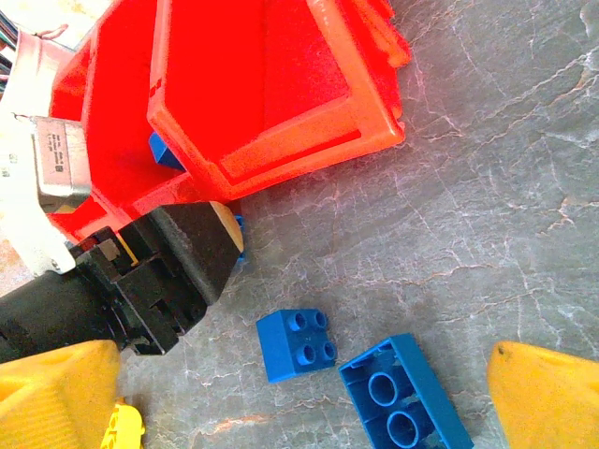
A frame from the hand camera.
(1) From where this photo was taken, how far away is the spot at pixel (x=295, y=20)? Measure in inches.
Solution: 10.1 inches
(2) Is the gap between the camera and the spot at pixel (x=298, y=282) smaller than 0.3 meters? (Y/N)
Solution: Y
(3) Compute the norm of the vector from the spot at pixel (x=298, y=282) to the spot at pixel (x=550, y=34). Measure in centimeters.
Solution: 17.0 centimeters
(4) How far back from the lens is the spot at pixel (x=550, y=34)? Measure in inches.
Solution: 5.9 inches
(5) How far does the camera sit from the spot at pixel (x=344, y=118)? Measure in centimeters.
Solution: 16.1 centimeters
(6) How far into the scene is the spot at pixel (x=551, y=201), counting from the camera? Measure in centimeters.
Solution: 14.0 centimeters
